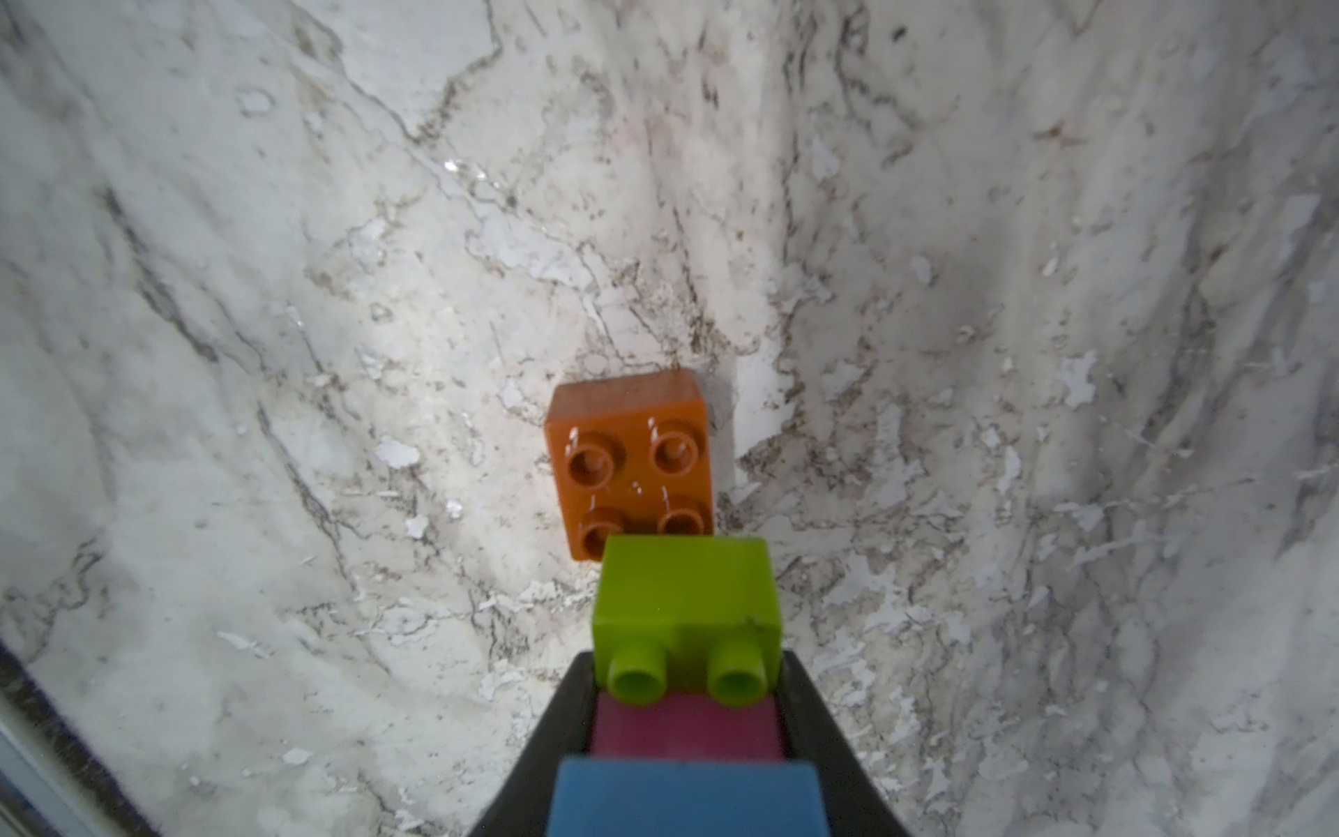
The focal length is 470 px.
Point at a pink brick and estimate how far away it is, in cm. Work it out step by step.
Position in the image: (644, 734)
Endpoints: (594, 724), (780, 728)
Size in the image = sqrt((780 - 594)^2 + (728 - 724)^2) = 186 px
True size: about 3.0 cm
Depth = focal length * true size / size in the image = 470 * 3.0 / 186 = 7.6 cm
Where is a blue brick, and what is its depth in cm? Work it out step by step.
Position in the image: (616, 797)
Endpoints: (554, 796), (821, 796)
Size in the image = 821 - 554 = 267 px
True size: about 3.2 cm
Depth = focal length * true size / size in the image = 470 * 3.2 / 267 = 5.6 cm
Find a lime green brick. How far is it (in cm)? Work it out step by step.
Position in the image: (685, 626)
Endpoints: (593, 619), (781, 622)
Size in the image = sqrt((781 - 593)^2 + (622 - 619)^2) = 188 px
True size: about 3.0 cm
Depth = focal length * true size / size in the image = 470 * 3.0 / 188 = 7.5 cm
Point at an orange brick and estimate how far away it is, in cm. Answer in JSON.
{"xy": [625, 428], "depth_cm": 9.1}
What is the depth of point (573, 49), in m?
0.08
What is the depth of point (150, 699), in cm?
12.3
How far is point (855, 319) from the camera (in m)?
0.11
